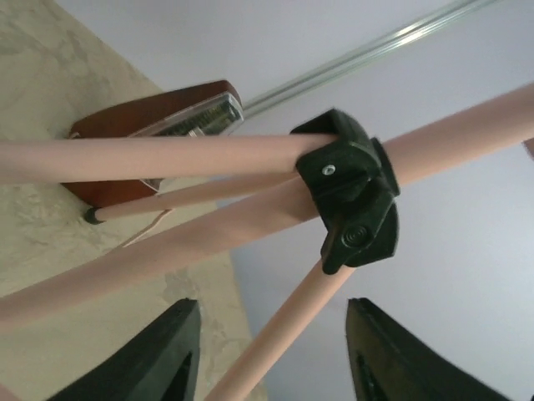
Scanning the image like a line of English text, which would you come to first, the brown metronome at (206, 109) or the black clamp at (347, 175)?
Answer: the brown metronome
Treating the image as a 2D array with row 0 at the bottom, is the brown metronome in a lower-numbered row than the black clamp?
Answer: no
If the arm picks up objects in order from the left of the image to the right, which does it grab first, the brown metronome or the black clamp?
Answer: the brown metronome
If the rule is 'grab the brown metronome unless it is closer to the camera than the black clamp', should the brown metronome be grabbed?
Answer: yes
In a depth map where nearer surfaces are rendered brighter, which of the brown metronome or the black clamp would appear brighter?
Answer: the black clamp
